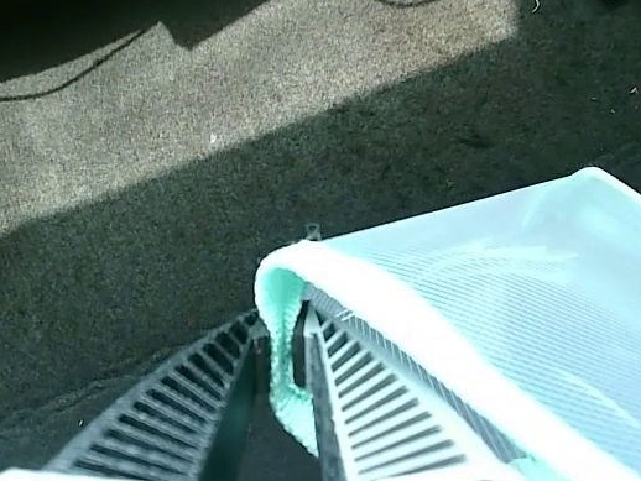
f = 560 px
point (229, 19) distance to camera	306 millimetres
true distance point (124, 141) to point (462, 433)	272 millimetres
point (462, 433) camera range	88 millimetres
